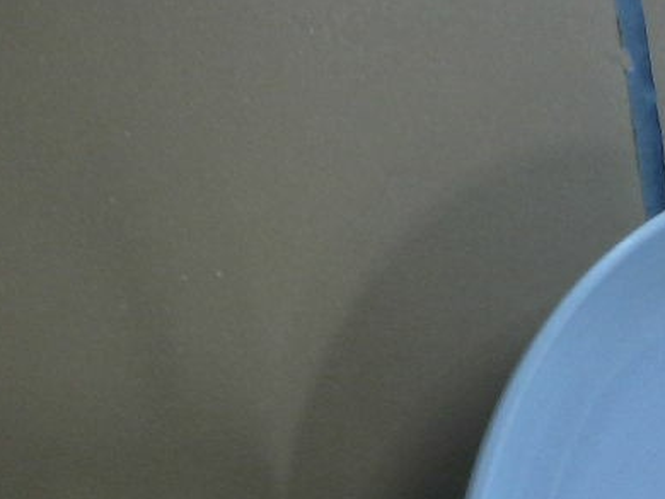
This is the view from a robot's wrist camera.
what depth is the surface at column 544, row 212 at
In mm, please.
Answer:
Estimated at 210 mm.
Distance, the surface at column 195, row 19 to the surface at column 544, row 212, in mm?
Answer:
102 mm
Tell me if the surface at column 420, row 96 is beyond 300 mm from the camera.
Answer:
no
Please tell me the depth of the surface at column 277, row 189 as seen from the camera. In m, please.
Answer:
Estimated at 0.190 m.
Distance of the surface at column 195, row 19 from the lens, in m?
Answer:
It's about 0.190 m away.
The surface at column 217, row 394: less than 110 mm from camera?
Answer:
no
